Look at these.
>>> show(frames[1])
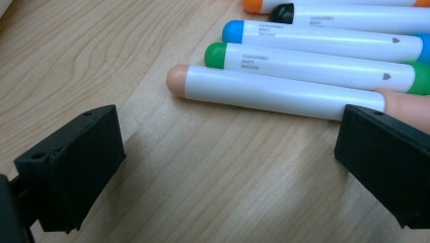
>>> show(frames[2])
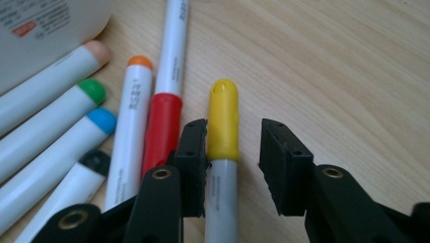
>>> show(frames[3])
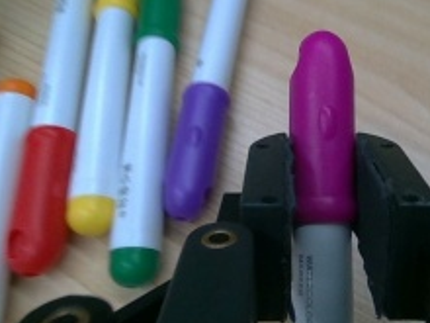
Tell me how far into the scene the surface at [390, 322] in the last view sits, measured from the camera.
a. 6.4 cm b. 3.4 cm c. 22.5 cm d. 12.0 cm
d
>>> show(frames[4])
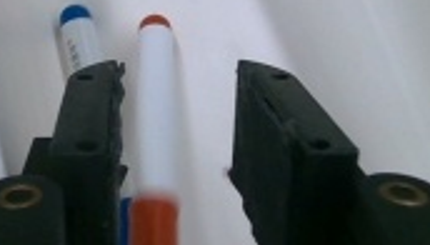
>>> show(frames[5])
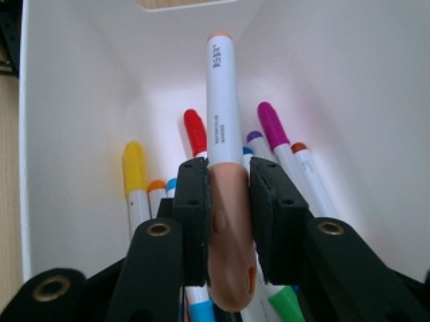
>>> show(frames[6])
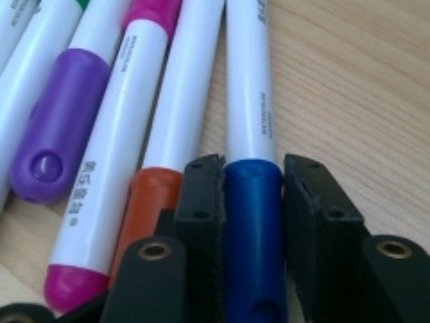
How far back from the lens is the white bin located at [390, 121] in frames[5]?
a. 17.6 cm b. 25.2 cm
a
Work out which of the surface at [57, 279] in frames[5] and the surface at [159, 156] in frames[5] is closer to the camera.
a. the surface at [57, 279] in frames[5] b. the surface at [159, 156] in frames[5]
a
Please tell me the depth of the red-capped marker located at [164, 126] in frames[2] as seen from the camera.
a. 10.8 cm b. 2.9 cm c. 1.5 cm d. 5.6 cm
a
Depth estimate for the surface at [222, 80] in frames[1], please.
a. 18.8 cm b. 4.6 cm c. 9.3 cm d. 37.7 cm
c
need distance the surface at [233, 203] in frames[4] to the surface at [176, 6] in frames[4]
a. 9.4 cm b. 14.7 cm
a
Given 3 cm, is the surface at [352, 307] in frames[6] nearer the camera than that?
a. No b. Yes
a
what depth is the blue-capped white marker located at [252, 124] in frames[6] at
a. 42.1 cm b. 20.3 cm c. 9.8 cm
c
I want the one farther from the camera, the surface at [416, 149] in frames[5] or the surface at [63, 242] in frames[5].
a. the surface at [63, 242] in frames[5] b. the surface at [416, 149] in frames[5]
b
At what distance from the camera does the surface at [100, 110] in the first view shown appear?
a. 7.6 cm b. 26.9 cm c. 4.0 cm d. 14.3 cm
a
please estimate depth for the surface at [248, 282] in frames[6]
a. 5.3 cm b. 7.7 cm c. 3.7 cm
b
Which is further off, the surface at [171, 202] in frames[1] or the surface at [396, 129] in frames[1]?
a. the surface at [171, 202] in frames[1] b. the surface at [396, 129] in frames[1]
a
